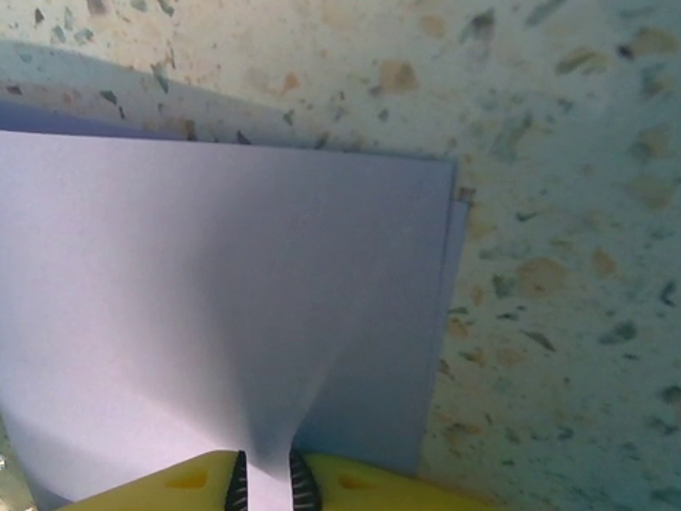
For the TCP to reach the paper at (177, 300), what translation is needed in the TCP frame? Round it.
1 centimeter left, 3 centimeters up, 1 centimeter forward.
